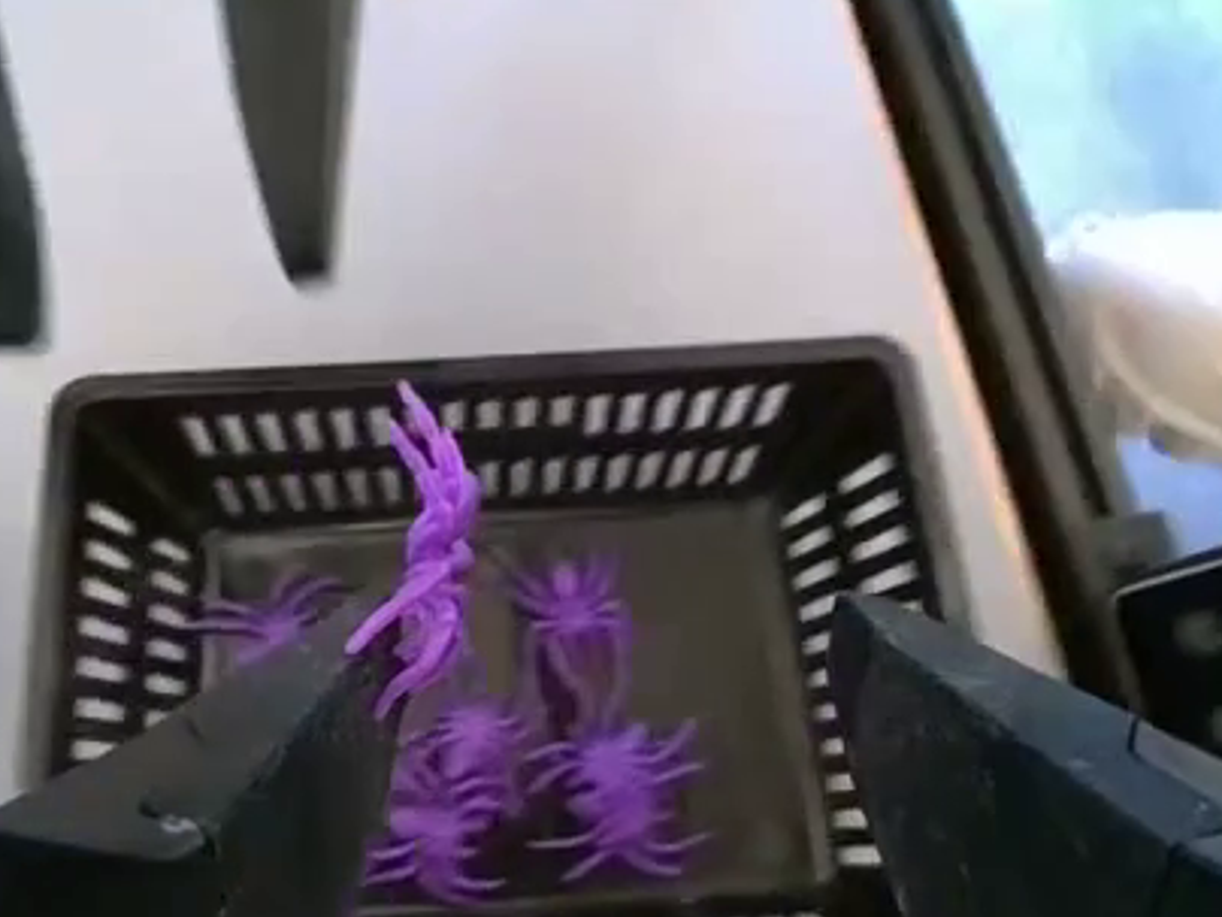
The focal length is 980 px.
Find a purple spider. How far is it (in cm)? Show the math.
Location: (618, 767)
Opposite edges: (612, 732), (621, 861)
Apparent size = sqrt((621 - 612)^2 + (861 - 732)^2) = 129 px
True size ≈ 2.6 cm
Depth = focal length * true size / apparent size = 980 * 2.6 / 129 = 19.8 cm
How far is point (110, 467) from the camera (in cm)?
18.7
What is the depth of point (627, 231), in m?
0.262
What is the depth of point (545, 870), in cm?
20.0
